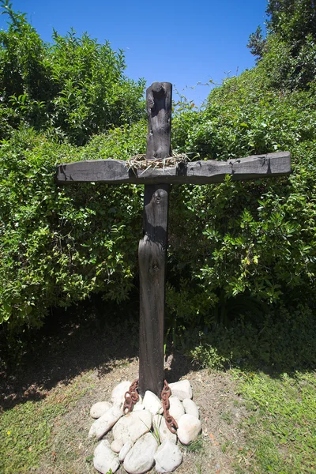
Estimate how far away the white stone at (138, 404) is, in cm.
282.0
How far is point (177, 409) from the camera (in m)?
2.777
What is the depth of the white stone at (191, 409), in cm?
285.2
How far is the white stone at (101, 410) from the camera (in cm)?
294.1
